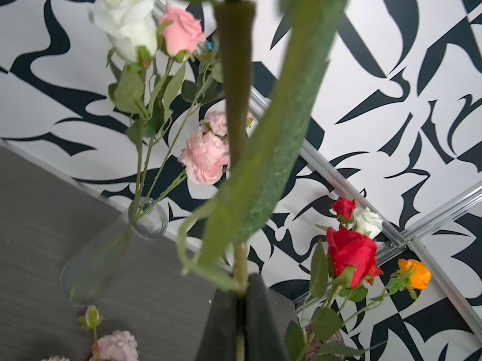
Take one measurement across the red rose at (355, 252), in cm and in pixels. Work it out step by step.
True size ≈ 5.0 cm
Edges: (333, 260), (376, 245)
Size in pixels = √((376 - 333)² + (260 - 245)²) = 46 px
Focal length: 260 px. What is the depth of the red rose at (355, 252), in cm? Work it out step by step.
Depth = focal length · true size / size in pixels = 260 · 5.0 / 46 = 28.3 cm
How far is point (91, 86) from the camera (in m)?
0.511
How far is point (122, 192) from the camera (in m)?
0.643
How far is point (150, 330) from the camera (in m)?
0.498
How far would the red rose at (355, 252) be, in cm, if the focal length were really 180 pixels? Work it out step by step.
Depth = focal length · true size / size in pixels = 180 · 5.0 / 46 = 19.6 cm
